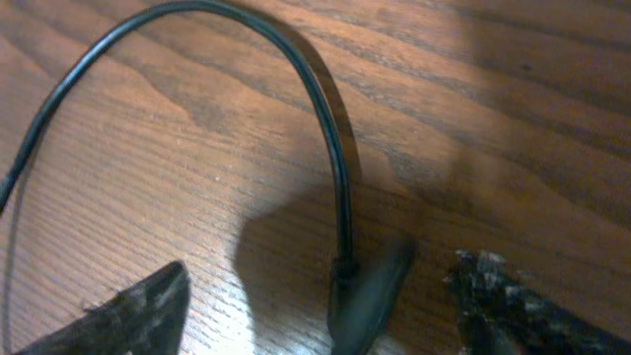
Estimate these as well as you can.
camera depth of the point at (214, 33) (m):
0.128
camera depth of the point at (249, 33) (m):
0.124
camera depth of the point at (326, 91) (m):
0.114
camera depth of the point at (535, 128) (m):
0.097
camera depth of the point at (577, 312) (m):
0.089
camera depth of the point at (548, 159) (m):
0.095
